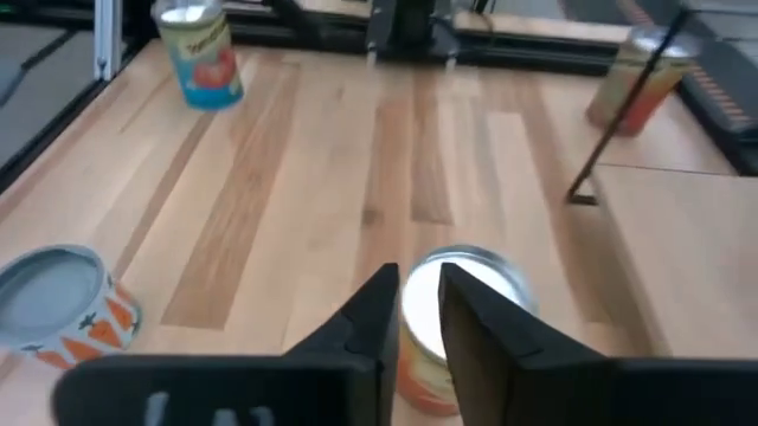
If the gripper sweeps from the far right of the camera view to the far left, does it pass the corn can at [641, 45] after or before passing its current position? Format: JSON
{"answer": "before"}
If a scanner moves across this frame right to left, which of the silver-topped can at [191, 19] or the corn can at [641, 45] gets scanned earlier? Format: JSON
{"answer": "the corn can"}
